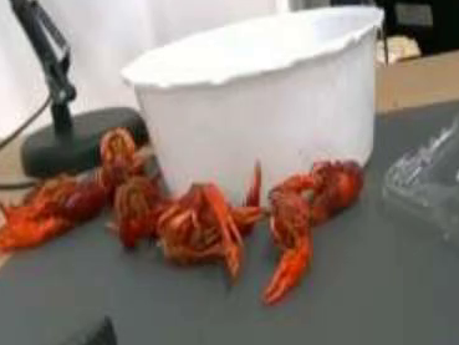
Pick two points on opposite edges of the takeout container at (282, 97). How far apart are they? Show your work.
Actual span ≈ 18.4 cm
Endpoints: (150, 136), (375, 70)
Apparent span = √((375 − 150)² + (136 − 70)²) = 234 px
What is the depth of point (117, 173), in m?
0.558
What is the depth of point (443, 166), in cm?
45.1
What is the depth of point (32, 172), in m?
0.689
